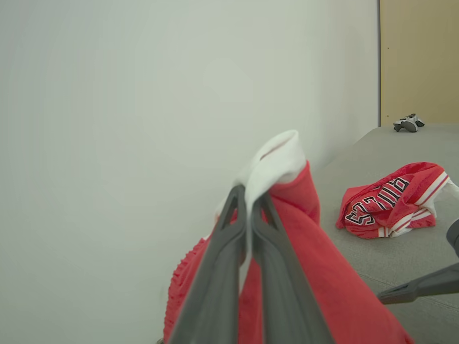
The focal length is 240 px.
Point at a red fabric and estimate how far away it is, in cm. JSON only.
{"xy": [383, 209], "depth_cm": 49.4}
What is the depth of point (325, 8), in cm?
120.0
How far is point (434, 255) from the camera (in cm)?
45.4
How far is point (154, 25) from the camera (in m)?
0.622
